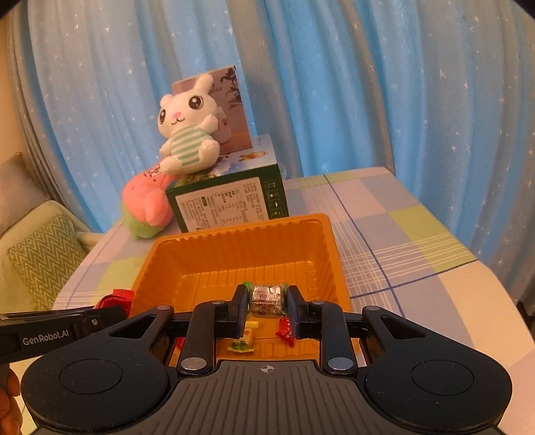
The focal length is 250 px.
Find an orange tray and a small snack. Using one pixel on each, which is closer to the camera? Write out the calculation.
Orange tray: pixel (190, 269), depth ≈ 39.4 cm
Small snack: pixel (266, 299), depth ≈ 12.7 cm
Depths: 12.7 < 39.4
Closer to the camera: small snack
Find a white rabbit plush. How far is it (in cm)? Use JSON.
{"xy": [186, 118], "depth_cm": 38.8}
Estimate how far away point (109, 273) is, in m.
0.454
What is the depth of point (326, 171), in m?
0.741
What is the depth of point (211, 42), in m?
0.564
